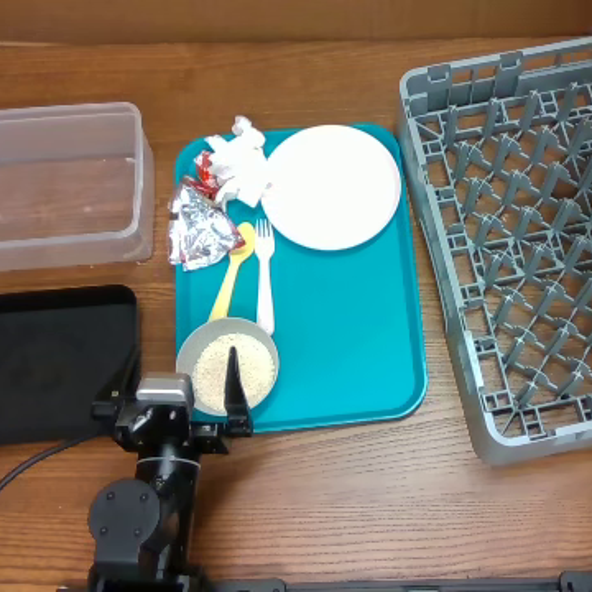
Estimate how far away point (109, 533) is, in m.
0.58
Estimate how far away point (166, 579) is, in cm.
62.7
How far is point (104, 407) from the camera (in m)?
0.69
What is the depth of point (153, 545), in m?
0.60
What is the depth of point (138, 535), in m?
0.58
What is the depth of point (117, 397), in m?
0.71
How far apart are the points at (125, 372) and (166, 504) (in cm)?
16.4
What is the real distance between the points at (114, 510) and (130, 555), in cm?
3.8
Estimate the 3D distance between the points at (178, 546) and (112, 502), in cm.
9.3
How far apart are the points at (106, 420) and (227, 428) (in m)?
0.11
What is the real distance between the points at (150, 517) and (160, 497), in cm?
1.6
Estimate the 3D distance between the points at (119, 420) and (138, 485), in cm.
10.8
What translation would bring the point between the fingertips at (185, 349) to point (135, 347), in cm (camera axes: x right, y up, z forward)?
-4.7, 0.2, -1.0
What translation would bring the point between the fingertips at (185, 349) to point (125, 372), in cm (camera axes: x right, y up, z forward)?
-4.8, -2.0, -3.4
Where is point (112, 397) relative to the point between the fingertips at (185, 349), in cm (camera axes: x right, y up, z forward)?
-5.2, -4.0, -5.8
